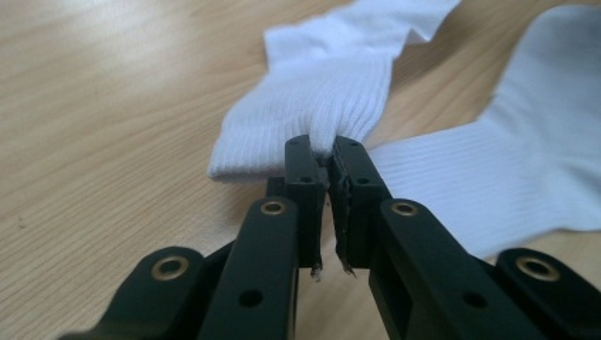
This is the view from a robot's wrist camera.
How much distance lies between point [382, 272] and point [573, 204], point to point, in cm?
about 14.6 centimetres
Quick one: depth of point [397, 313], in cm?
about 6.9 centimetres
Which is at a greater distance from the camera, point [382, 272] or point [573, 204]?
point [573, 204]
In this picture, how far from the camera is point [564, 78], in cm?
about 20.6 centimetres
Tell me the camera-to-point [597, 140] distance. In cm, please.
about 17.8 centimetres
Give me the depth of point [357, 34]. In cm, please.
about 20.0 centimetres
